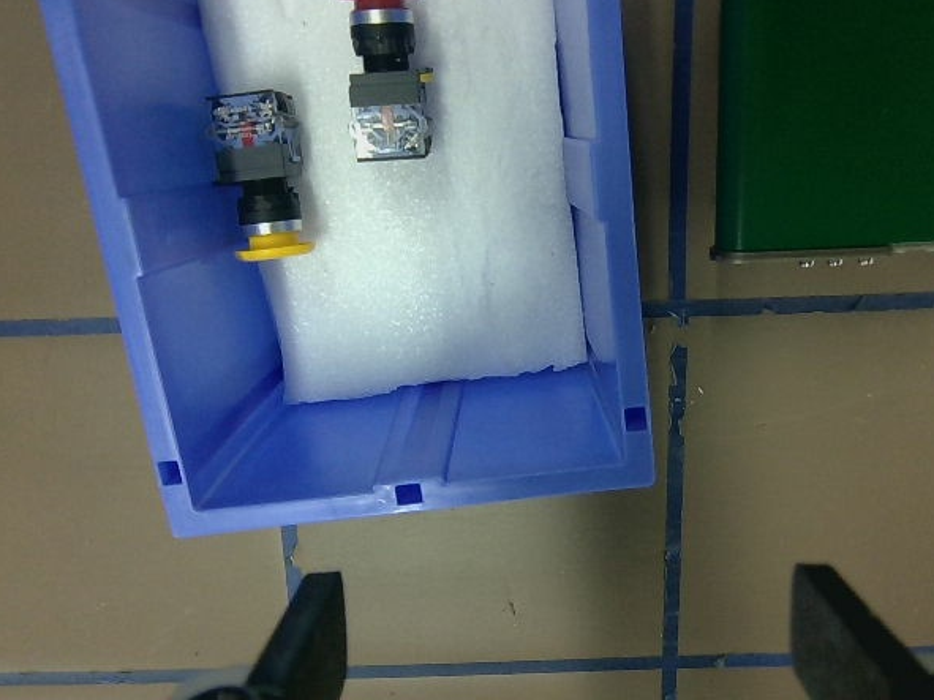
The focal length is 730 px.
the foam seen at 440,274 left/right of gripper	Left
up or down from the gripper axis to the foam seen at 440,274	Up
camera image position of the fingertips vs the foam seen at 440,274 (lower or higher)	Lower
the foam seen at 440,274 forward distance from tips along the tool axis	9.3 inches
